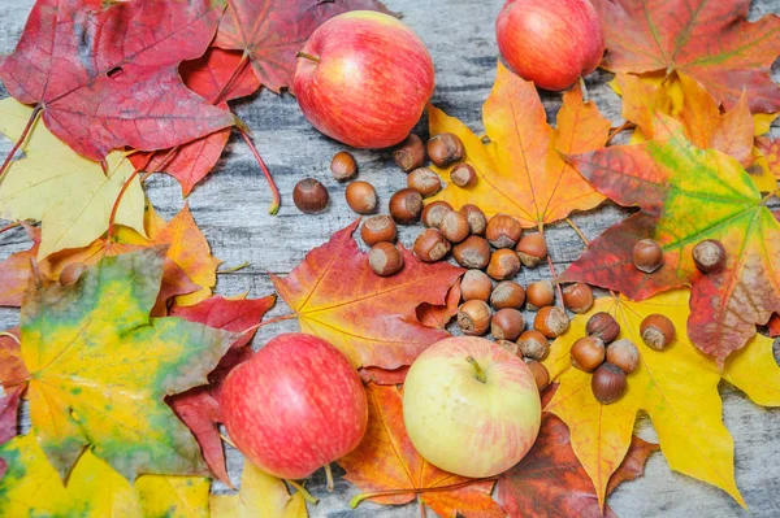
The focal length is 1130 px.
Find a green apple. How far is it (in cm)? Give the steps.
Pixel: (471, 407)
Opposite edges: (424, 352), (518, 461)
Size in the image = √((518 − 424)² + (461 − 352)²) = 144 px
Real size ≈ 7.4 cm
Distance from the camera = focal length × real size ÷ size in the image = 1130 × 7.4 ÷ 144 = 58.1 cm
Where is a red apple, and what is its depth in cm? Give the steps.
Pixel: (294, 407)
Opposite edges: (225, 425), (362, 387)
Size in the image = √((362 − 225)² + (425 − 387)²) = 142 px
Real size ≈ 7.2 cm
Distance from the camera = focal length × real size ÷ size in the image = 1130 × 7.2 ÷ 142 = 57.3 cm
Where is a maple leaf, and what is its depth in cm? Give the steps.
Pixel: (115, 368)
Opposite edges: (91, 269), (135, 474)
Size in the image = √((135 − 91)² + (474 − 269)²) = 210 px
Real size ≈ 10.7 cm
Distance from the camera = focal length × real size ÷ size in the image = 1130 × 10.7 ÷ 210 = 57.6 cm
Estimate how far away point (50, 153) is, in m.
0.64
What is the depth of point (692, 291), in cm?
63.0
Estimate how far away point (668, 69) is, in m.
0.69
